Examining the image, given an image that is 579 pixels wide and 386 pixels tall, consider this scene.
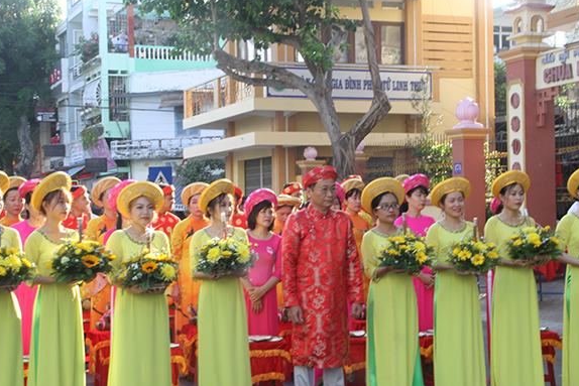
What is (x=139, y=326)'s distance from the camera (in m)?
5.35

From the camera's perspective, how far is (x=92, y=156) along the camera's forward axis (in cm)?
3598

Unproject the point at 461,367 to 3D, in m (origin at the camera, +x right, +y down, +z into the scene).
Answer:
(1.39, 1.41, 5.68)

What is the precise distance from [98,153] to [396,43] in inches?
757

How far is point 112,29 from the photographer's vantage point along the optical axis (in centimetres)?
3572

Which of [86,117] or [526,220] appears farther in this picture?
[86,117]

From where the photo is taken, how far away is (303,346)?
18.1 ft

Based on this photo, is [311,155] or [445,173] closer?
[445,173]

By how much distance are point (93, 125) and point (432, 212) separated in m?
24.8

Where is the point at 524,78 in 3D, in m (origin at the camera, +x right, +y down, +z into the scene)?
(4.15, -2.03, 12.56)

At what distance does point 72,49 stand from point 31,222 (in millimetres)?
33917

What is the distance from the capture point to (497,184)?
6.31m

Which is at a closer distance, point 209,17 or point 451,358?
point 451,358

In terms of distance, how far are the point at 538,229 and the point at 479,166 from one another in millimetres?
7672

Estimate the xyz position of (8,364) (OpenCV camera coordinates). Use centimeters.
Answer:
(-200, 122, 505)

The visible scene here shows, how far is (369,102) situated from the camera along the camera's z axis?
2073 cm

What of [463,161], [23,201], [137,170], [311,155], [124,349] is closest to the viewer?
[124,349]

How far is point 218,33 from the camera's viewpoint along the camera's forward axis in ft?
47.6

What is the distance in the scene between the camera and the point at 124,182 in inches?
273

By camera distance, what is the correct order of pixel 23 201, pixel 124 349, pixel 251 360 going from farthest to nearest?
pixel 23 201
pixel 251 360
pixel 124 349

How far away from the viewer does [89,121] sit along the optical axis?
3790 centimetres

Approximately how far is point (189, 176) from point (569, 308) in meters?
23.9

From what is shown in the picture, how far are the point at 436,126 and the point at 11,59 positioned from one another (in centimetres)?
2470
